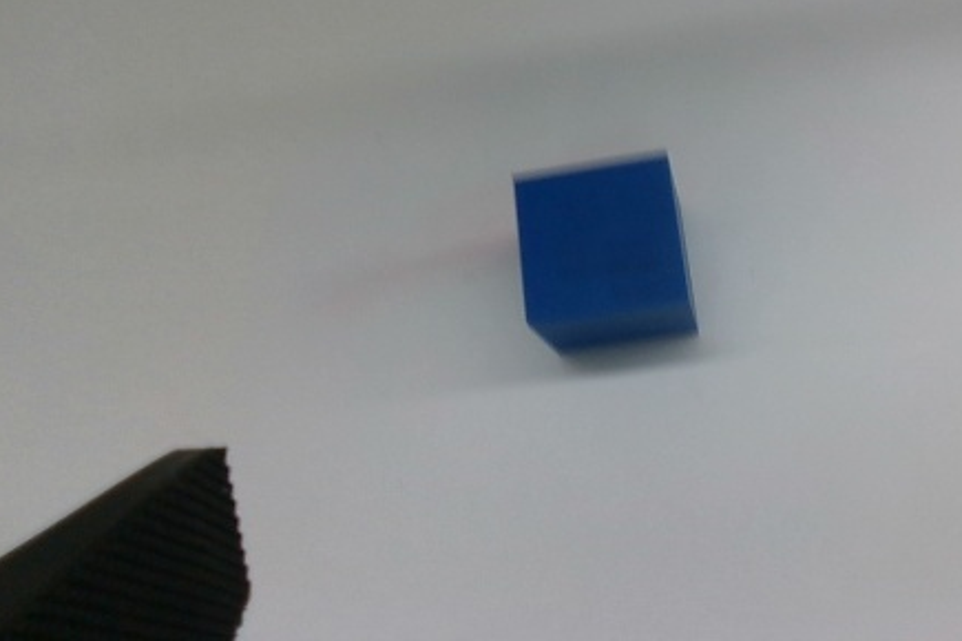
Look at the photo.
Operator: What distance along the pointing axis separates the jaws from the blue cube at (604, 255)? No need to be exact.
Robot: Roughly 19 cm ahead of the tips.
